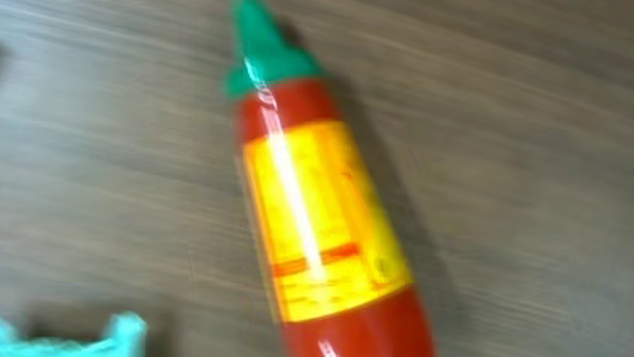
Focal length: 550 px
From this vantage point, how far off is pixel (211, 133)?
It's 26.6 cm away.
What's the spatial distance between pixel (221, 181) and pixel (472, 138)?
It's about 12.4 cm.
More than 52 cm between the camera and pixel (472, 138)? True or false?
False.
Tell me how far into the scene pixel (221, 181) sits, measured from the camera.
Depth: 26.7 cm.
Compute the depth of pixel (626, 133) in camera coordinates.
The depth is 26.6 cm.
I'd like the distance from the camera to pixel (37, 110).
Roughly 26.6 cm.
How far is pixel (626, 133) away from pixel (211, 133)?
20.5 cm
